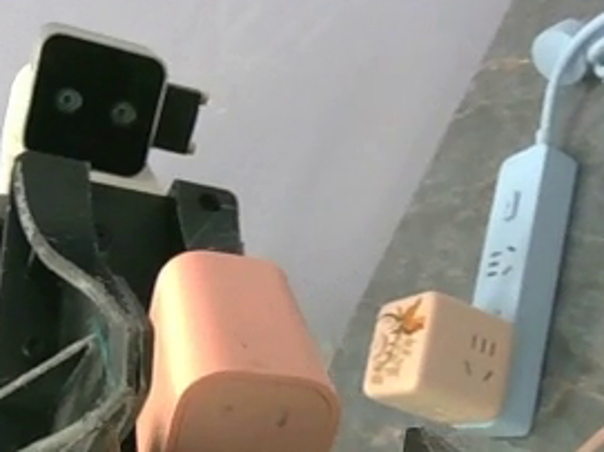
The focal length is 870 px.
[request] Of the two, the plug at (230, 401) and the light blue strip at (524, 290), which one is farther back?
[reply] The light blue strip.
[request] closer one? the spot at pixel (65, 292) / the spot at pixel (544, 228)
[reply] The spot at pixel (65, 292).
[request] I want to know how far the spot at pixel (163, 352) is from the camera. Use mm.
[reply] 150 millimeters.
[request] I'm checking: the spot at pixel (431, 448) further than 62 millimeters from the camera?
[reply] Yes.
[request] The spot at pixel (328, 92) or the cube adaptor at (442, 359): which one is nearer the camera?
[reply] The cube adaptor at (442, 359).
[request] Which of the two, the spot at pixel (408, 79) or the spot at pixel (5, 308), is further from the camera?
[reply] The spot at pixel (408, 79).
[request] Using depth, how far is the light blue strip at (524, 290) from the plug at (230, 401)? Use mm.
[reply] 383 millimeters.
